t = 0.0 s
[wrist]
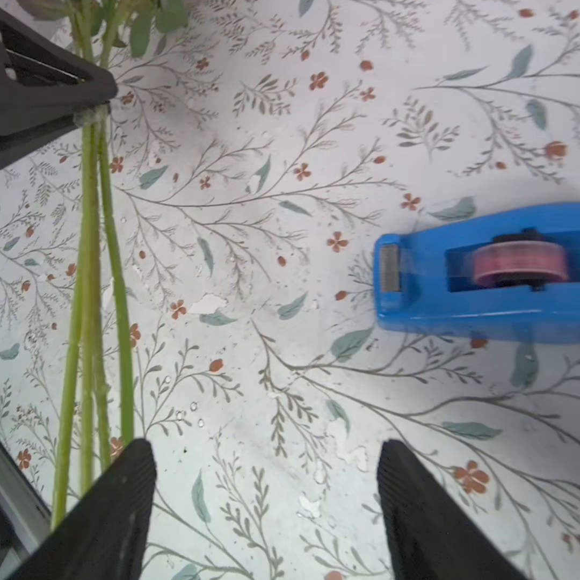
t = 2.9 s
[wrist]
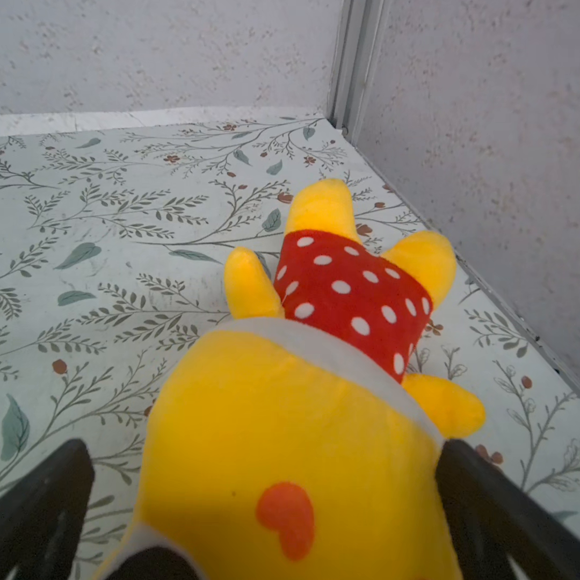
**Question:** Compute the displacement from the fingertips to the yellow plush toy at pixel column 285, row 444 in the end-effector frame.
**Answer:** 0.5 centimeters to the right, 0.1 centimeters up, 0.4 centimeters forward

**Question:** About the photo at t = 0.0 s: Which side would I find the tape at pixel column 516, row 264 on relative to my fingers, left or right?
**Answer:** right

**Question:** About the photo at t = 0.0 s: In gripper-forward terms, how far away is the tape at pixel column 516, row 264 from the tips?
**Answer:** 8.6 centimeters

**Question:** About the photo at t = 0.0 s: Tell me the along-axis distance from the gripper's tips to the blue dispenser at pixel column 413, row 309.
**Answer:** 10.3 centimeters

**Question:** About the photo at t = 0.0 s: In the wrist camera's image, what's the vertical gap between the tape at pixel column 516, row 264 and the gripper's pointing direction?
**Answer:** 1.0 centimeters up

